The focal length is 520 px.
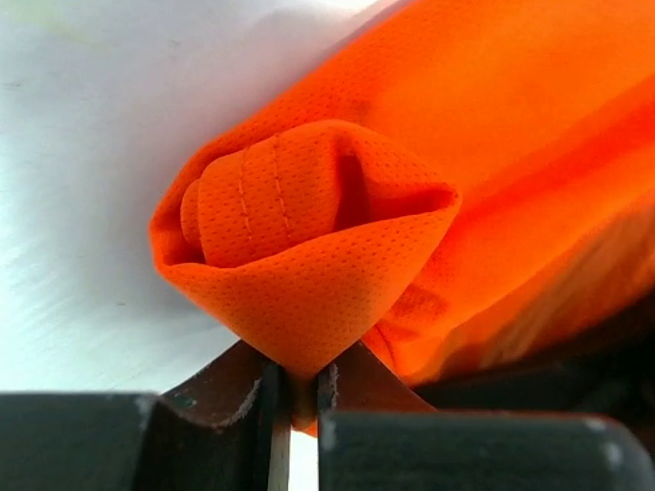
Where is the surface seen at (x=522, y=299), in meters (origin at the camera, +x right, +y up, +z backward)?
(0.074, -0.020, -0.196)

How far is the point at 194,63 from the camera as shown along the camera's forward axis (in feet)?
0.32

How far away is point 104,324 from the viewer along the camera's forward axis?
126mm

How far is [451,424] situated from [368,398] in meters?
0.05

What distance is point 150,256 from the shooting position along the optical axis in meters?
0.12

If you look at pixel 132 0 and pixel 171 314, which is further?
pixel 171 314

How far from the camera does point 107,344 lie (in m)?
0.13

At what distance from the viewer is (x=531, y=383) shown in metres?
0.21

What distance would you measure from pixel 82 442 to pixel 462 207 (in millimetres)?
130

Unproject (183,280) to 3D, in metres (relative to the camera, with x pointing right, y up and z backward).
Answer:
(-0.027, -0.007, -0.097)

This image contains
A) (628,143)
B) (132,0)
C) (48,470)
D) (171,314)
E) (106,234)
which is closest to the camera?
(48,470)

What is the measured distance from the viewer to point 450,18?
0.358 ft

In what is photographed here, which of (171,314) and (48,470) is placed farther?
(171,314)

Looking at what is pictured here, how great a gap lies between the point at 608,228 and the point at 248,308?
155 millimetres

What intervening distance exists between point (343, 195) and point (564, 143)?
8.3 cm

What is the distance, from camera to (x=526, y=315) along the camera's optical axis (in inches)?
7.97

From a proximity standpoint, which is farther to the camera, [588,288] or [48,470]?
[588,288]

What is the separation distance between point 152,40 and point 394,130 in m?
0.06

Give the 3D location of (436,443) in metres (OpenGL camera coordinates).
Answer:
(0.007, -0.012, -0.032)

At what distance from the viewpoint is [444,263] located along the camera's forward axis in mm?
154

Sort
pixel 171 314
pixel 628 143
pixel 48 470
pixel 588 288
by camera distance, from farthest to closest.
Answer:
pixel 588 288 → pixel 628 143 → pixel 171 314 → pixel 48 470

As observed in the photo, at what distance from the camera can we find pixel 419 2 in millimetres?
107

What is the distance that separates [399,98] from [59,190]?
0.07 meters
